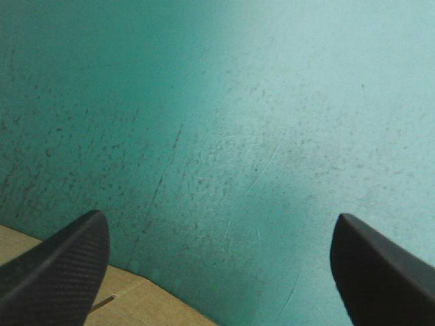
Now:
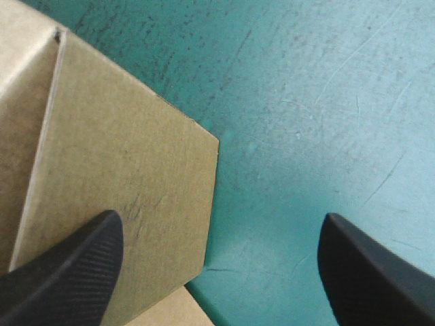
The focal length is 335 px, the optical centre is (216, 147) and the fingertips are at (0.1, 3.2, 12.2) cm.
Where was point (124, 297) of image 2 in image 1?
out of view
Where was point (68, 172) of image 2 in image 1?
out of view
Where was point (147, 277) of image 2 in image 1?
out of view
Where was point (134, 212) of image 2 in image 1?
out of view
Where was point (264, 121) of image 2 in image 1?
[185, 257]
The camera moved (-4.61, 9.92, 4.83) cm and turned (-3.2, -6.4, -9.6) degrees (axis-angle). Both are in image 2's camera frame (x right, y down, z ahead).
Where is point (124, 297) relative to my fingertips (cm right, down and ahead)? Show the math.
Match in image 1: out of view, so can't triangulate
Depth ≈ 14.2 cm
Right of the camera = (x − centre x) × depth / focal length = (124 − 216) × 14.2 / 335 = -3.9 cm
Down from the camera = (y − centre y) × depth / focal length = (297 − 147) × 14.2 / 335 = 6.4 cm
From the fingertips = (right, down, depth) − fingertips = (-3.9, 6.4, 14.2) − (0.1, 3.2, 12.2) = (-4.0, 3.2, 2.0) cm
Would closing now pinch that exact spot? no
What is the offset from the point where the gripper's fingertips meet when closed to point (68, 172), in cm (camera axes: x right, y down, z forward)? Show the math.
Match in image 1: out of view, so can't triangulate
Depth ≈ 10.3 cm
Right of the camera = (x − centre x) × depth / focal length = (68 − 216) × 10.3 / 335 = -4.6 cm
Down from the camera = (y − centre y) × depth / focal length = (172 − 147) × 10.3 / 335 = 0.8 cm
From the fingertips = (right, down, depth) − fingertips = (-4.6, 0.8, 10.3) − (0.1, 3.2, 12.2) = (-4.7, -2.4, -1.9) cm
Would closing now pinch that exact spot? no
